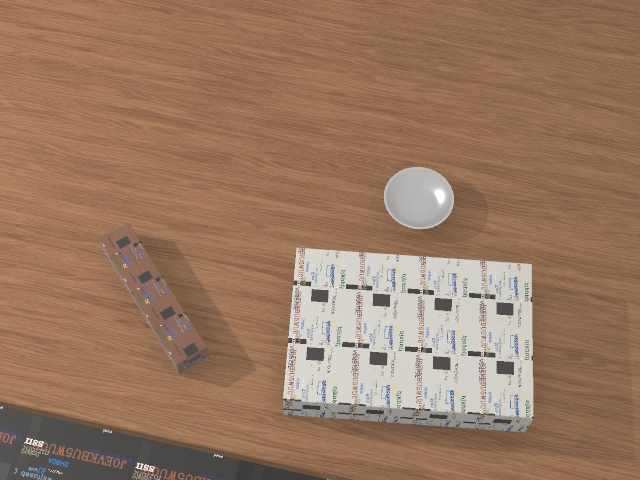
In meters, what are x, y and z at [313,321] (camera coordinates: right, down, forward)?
(-0.008, 0.101, 1.347)

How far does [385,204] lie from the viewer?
146.0 centimetres

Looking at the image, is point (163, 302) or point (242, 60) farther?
point (242, 60)

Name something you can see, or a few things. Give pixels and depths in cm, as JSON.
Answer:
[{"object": "box", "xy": [154, 298], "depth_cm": 138.6}]

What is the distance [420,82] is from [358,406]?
51.5 centimetres

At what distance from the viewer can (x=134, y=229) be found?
146.7 cm

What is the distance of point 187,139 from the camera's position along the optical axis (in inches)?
60.19

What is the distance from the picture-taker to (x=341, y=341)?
1336 millimetres

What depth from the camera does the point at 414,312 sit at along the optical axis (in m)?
1.354

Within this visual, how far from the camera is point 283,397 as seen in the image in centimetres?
130.5

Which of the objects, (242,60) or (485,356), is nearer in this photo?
(485,356)

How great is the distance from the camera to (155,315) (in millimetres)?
1376

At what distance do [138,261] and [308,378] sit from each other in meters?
0.277

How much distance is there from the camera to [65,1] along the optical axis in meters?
1.629

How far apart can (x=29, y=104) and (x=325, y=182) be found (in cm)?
43.9

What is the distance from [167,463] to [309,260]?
96.9 centimetres

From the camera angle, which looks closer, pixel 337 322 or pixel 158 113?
pixel 337 322

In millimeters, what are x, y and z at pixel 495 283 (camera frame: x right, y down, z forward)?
(221, 55, 1372)
